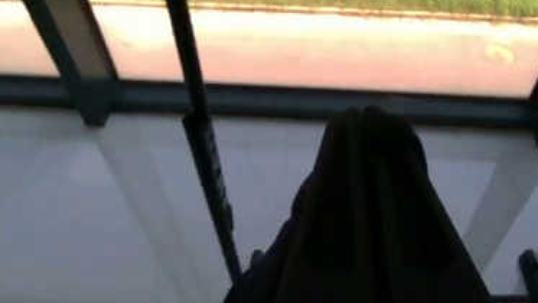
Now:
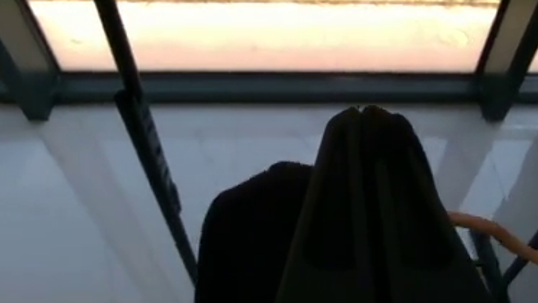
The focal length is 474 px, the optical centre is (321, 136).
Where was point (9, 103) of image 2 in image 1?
[68, 108]
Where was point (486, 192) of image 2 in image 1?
[536, 221]
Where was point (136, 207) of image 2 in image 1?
[182, 215]
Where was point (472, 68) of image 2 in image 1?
[527, 93]
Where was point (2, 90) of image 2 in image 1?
[63, 95]
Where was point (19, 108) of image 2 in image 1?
[78, 114]
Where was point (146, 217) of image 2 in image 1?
[191, 226]
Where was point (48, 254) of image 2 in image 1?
[97, 257]
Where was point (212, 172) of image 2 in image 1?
[258, 185]
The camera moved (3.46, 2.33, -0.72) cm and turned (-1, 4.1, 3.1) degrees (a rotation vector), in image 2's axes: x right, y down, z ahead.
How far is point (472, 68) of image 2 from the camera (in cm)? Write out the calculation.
Match in image 1: (527, 93)
Lens distortion: small
Without the rotation = (527, 93) rotated by (1, -4.1, -3.1) degrees = (485, 76)
Shift in x = 485 - 472 = 13 px
Pixels from centre = 485 - 321 = 164 px
Depth = (focal length · move right - pixels from centre · move ahead) / shift = (474 · 3.46 - 164 · (-0.72)) / 13 = (1640.04 - (-118.08)) / 13 = 1758.12 / 13 = 135.2 cm
